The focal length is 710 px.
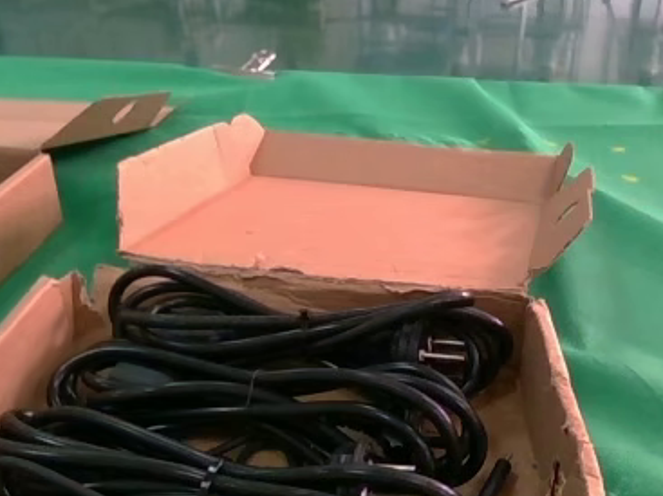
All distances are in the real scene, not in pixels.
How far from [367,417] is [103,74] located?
0.595 meters

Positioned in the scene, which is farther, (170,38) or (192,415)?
(170,38)

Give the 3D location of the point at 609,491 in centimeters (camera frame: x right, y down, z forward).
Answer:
(11.8, 10.4, 28.9)

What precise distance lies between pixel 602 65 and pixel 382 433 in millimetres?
2676

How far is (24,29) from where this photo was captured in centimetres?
331.9

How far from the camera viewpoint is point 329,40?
3085 mm

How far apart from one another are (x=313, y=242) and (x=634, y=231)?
0.706ft

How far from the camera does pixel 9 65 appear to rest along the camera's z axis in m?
0.810

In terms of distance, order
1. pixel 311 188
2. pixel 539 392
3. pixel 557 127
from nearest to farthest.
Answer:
pixel 539 392 → pixel 311 188 → pixel 557 127

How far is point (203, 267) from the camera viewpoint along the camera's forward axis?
39.1cm

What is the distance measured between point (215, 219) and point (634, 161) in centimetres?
33.3

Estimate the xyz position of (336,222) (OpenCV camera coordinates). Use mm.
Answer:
(4, -17, 471)

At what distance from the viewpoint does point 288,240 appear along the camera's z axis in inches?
17.40

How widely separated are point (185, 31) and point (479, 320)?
10.478ft

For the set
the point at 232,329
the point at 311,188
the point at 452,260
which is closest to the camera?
the point at 232,329

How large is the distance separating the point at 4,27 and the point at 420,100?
321.4 centimetres

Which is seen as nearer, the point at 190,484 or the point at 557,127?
the point at 190,484

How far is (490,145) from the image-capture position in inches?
22.77

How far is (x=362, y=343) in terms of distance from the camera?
332mm

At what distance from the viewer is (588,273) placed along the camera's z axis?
421 millimetres

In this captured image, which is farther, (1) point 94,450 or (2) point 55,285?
(2) point 55,285

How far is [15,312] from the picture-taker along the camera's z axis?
335mm

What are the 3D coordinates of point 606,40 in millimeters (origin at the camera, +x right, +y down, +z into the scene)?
(1156, -877, 2875)
